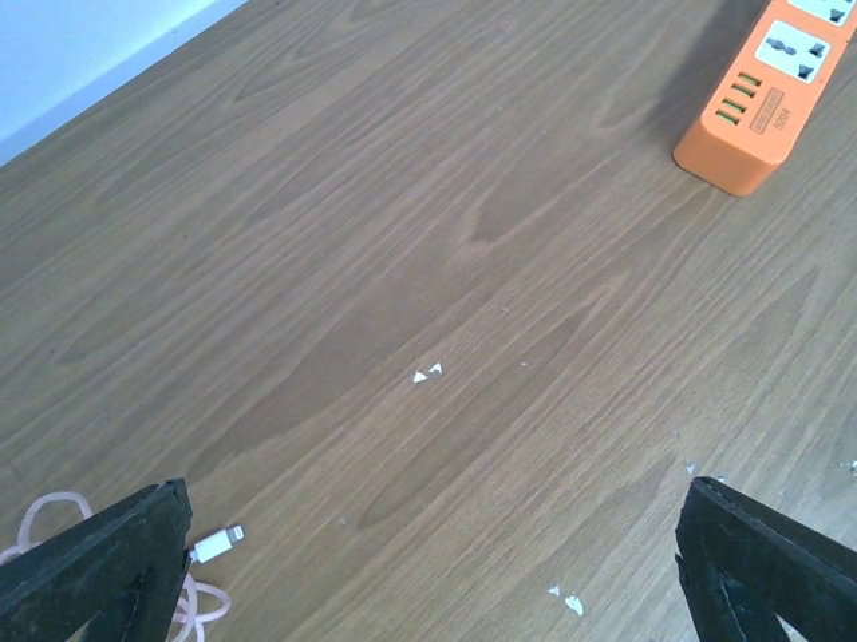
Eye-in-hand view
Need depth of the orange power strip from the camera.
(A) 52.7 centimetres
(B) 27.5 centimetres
B
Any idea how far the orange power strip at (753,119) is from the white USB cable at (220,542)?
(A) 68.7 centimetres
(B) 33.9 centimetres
B
